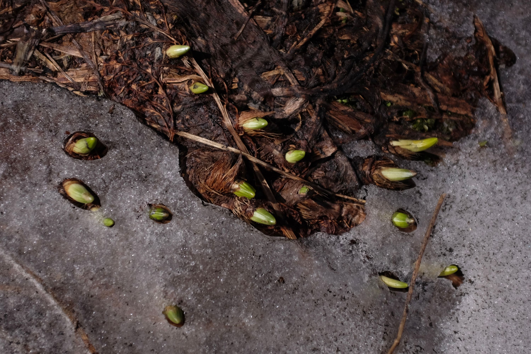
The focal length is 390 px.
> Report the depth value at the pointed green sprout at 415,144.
283 millimeters.
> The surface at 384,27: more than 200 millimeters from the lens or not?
Yes.
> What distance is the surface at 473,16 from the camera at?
302 millimeters.
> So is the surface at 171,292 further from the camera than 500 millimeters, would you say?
No.
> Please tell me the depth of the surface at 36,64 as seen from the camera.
267 millimeters.
